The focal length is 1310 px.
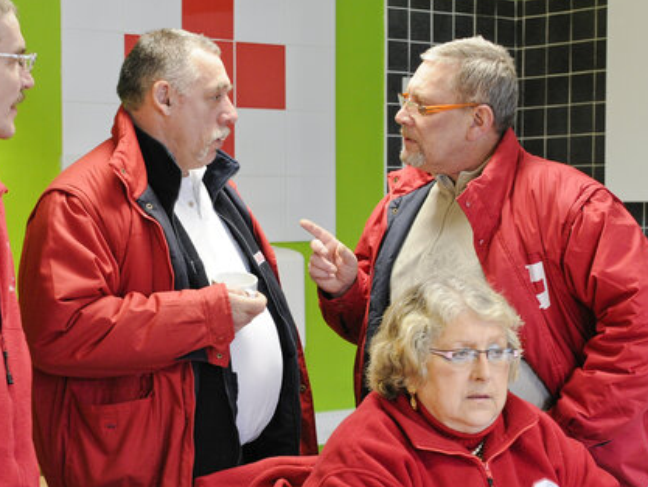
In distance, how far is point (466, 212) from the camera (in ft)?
9.18

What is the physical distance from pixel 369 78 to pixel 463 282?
2.52m

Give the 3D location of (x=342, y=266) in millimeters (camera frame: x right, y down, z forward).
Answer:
(42, 54, 3007)

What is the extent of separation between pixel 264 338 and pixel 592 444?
0.72 metres

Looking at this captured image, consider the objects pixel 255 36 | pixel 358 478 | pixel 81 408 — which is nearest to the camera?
pixel 358 478

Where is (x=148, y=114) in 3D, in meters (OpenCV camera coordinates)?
(-0.37, -0.27, 2.76)

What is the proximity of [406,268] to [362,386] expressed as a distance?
0.29 meters

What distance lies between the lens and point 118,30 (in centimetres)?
408

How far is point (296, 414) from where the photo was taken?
113 inches

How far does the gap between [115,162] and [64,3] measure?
4.72 feet

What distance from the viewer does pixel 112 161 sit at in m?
2.67

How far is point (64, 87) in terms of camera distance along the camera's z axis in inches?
155

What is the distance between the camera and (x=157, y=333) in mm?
2495

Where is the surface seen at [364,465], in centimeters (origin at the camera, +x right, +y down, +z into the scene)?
(7, 37, 220)

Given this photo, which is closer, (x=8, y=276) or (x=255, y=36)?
(x=8, y=276)

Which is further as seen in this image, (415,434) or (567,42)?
(567,42)

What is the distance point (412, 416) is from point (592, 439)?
0.56 metres

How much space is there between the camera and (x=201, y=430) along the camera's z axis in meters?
2.66

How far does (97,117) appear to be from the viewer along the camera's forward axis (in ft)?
13.2

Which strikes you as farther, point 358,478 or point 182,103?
point 182,103

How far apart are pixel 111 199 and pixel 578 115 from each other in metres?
2.97

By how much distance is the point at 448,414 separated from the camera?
2.29 meters

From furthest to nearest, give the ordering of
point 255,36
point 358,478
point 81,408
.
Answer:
point 255,36
point 81,408
point 358,478
